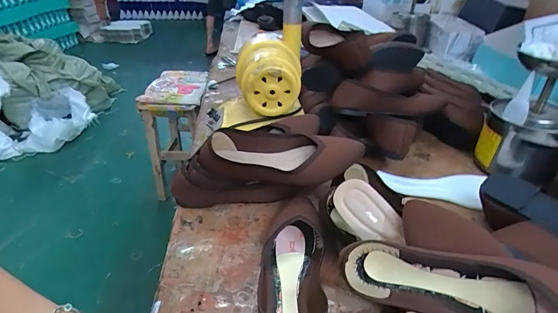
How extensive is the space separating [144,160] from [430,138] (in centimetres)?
168.6

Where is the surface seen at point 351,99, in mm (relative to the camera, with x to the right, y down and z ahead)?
(138, -109, 630)

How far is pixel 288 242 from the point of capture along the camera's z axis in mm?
463

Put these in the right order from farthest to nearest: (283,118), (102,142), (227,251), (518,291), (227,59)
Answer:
1. (102,142)
2. (227,59)
3. (283,118)
4. (227,251)
5. (518,291)

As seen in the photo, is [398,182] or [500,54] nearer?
[398,182]

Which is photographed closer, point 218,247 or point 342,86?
point 218,247

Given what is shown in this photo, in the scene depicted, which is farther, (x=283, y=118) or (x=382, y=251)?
(x=283, y=118)

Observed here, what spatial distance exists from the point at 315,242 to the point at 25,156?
216.5cm

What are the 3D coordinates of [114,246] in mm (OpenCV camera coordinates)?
(-695, 382, 1404)

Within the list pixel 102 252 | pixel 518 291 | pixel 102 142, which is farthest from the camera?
pixel 102 142

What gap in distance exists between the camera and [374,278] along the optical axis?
0.351 meters

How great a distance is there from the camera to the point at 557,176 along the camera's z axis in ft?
1.909

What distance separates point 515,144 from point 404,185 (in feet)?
0.618

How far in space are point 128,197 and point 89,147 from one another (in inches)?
23.55

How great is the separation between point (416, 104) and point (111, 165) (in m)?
1.779

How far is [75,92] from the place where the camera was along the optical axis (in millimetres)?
2273

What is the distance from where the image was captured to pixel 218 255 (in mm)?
457

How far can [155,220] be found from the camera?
154.1cm

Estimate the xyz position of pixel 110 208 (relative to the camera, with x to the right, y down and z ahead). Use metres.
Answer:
(-0.831, 0.255, 1.639)

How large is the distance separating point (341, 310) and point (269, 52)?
43.3cm

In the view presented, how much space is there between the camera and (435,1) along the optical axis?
126.1 cm

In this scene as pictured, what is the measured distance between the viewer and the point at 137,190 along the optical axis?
1.709 meters

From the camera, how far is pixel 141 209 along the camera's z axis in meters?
1.609
